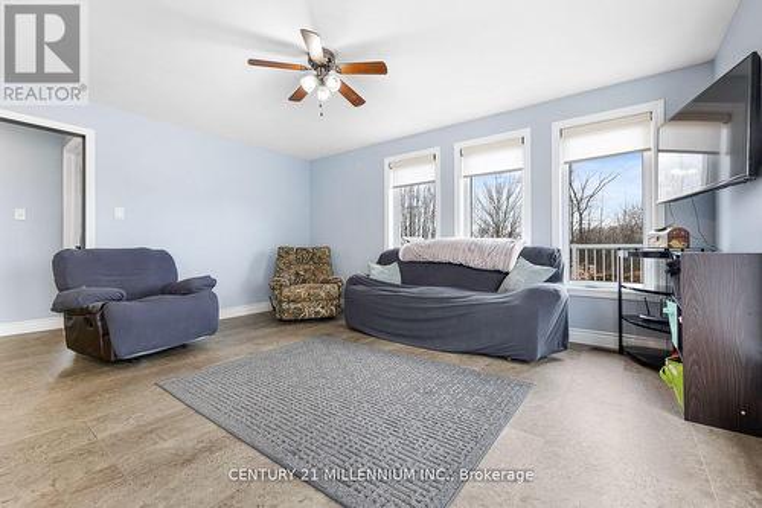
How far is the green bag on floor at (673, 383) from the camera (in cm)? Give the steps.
Edge pixels: (680, 361), (680, 406)
Real size ≈ 28.4 cm
Apparent size = 406 − 361 = 45 px
Focal length ≈ 330 px
Depth = focal length × real size / apparent size = 330 × 28.4 / 45 = 208.3 cm
